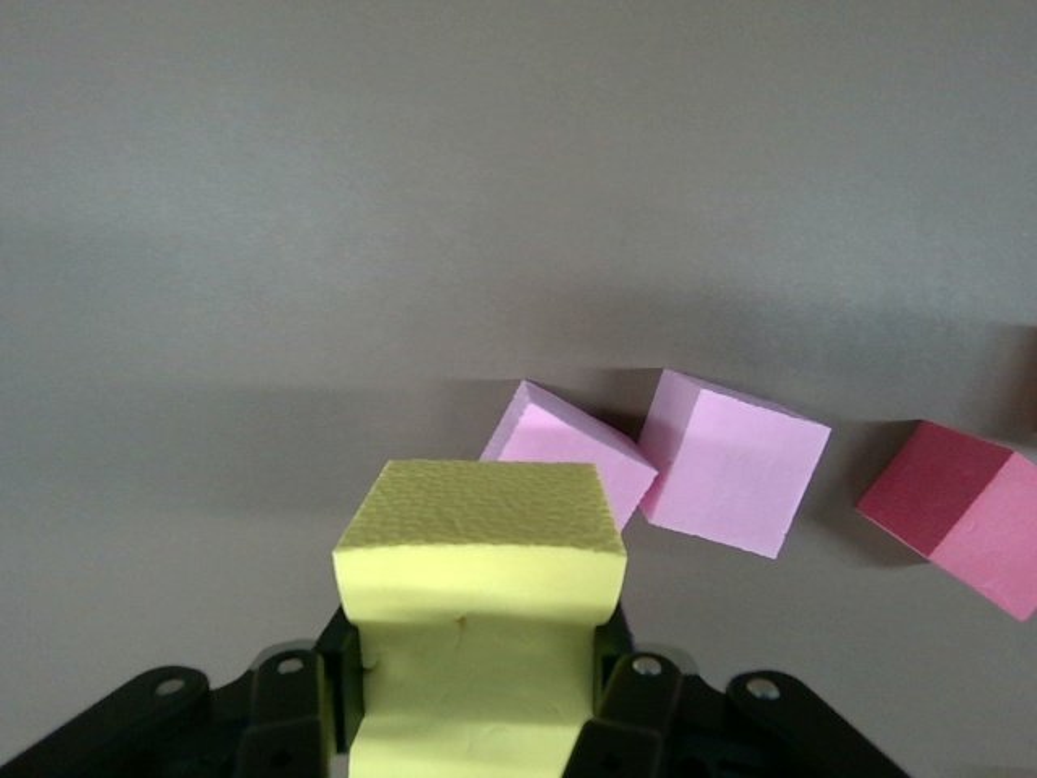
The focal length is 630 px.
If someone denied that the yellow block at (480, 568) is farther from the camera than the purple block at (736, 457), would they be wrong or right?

right

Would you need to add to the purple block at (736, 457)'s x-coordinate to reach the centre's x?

no

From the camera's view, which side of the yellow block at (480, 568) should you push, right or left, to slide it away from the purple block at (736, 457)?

right

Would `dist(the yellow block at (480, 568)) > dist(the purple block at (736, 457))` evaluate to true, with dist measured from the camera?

no

